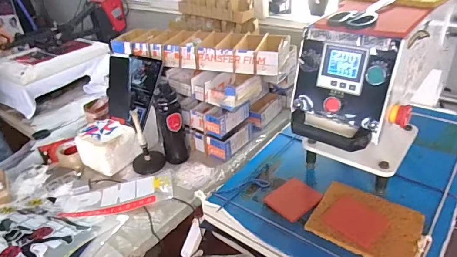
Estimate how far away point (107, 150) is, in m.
1.084
